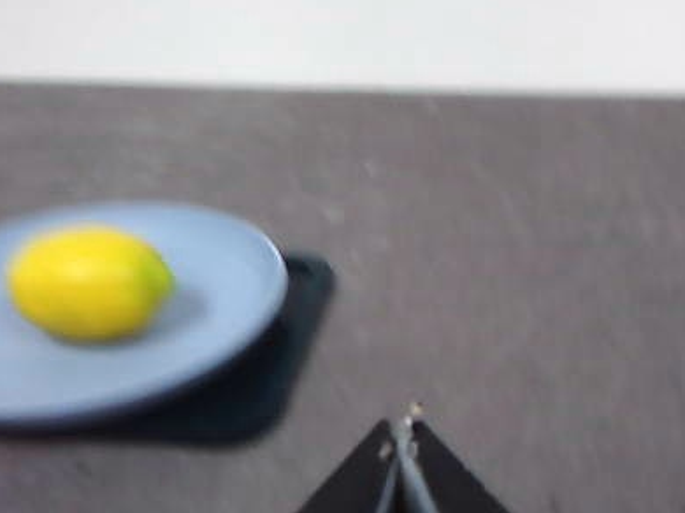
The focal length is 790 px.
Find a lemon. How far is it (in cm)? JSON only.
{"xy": [90, 283], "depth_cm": 36.5}
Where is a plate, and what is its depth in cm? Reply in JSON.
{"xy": [218, 310], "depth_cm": 41.8}
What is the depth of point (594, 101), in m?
0.726
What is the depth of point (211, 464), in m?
0.341
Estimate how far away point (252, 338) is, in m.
0.376
